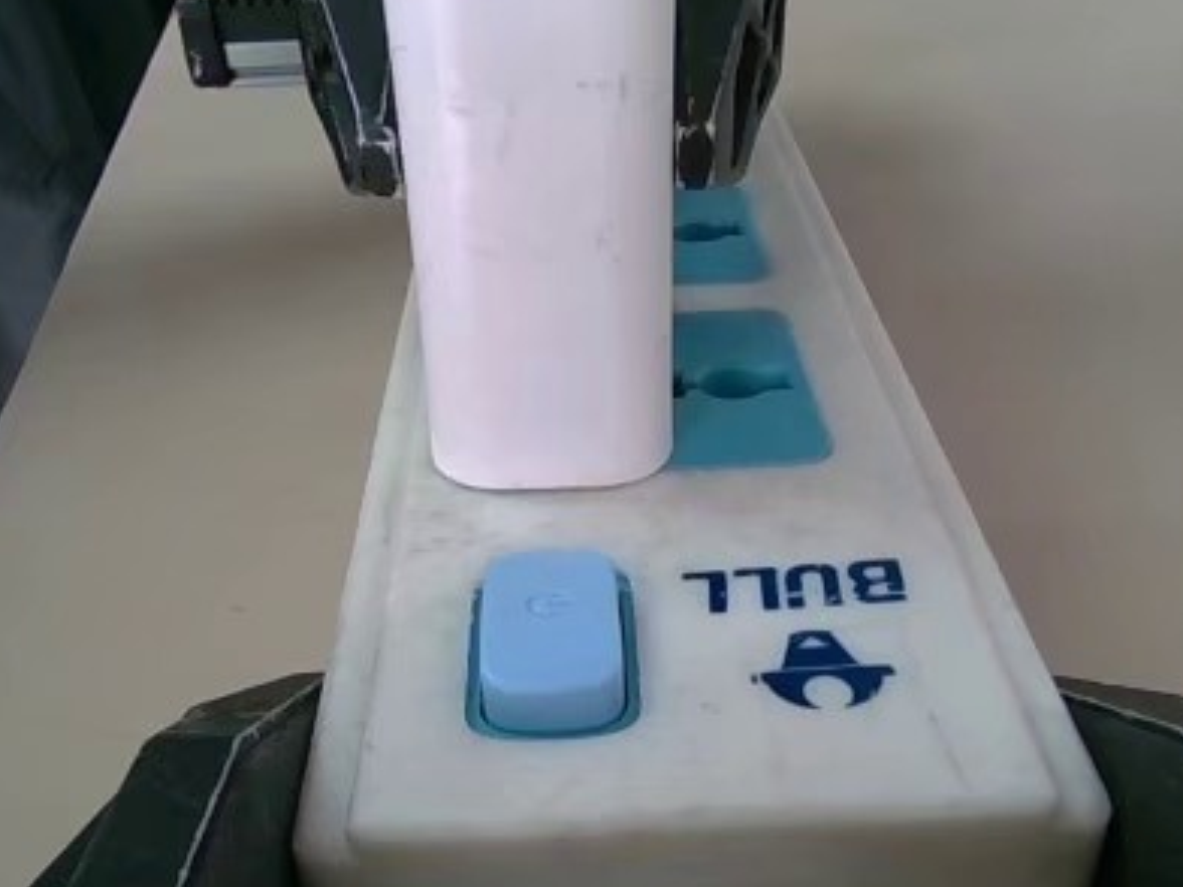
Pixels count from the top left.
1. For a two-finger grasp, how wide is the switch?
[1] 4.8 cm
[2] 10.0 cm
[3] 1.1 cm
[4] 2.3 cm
[3] 1.1 cm
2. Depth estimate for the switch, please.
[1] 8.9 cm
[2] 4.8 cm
[1] 8.9 cm
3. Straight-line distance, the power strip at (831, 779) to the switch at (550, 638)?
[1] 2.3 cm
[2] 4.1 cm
[1] 2.3 cm
